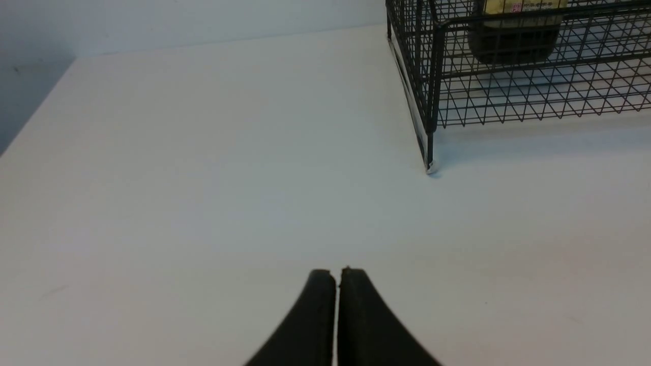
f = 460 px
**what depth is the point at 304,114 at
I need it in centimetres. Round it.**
43

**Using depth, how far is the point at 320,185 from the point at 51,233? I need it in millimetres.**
205

